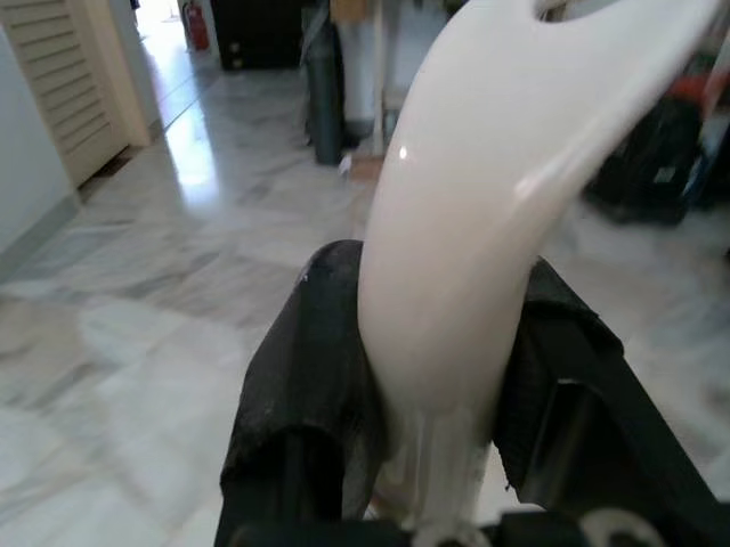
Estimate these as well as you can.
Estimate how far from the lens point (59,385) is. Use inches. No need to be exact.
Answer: roughly 41 in
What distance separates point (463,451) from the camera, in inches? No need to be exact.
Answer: roughly 3 in
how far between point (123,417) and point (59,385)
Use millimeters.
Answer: roughly 202 mm
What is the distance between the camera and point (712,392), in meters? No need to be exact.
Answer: roughly 0.98 m
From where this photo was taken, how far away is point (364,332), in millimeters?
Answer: roughly 62 mm
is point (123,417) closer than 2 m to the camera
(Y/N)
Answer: Y
